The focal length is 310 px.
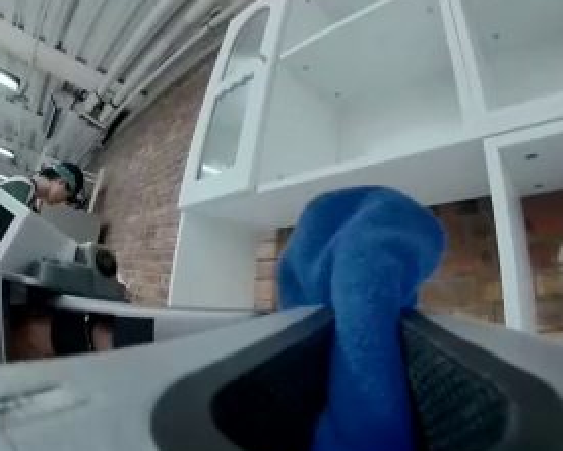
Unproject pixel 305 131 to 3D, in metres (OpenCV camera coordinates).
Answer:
(0.051, -0.218, 0.694)

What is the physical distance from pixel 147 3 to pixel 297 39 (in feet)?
6.631

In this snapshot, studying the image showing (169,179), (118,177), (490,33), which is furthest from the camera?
(118,177)

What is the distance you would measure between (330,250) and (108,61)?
3.477 m

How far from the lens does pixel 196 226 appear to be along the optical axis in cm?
81.9

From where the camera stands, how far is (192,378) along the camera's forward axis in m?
0.069

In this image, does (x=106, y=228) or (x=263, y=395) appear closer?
(x=263, y=395)

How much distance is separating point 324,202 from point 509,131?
0.897 ft

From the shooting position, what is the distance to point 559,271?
0.418 m

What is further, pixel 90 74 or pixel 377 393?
pixel 90 74

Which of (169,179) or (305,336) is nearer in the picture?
(305,336)

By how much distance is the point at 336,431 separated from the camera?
4.02 inches

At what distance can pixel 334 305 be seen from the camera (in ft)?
0.363

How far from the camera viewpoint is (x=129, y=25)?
2204mm

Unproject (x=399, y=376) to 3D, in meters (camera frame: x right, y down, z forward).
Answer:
(0.037, 0.053, 0.098)

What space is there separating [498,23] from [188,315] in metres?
0.667

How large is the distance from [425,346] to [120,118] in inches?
149.96

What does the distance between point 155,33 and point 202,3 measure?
671 mm

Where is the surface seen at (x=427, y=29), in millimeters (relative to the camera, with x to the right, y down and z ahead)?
(273, -382, 471)

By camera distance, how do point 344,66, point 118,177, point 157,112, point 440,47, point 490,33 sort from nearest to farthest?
point 490,33 → point 440,47 → point 344,66 → point 157,112 → point 118,177

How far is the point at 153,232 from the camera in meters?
1.771

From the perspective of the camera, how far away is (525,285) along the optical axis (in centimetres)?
30.7

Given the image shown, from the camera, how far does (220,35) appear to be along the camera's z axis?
5.832 feet
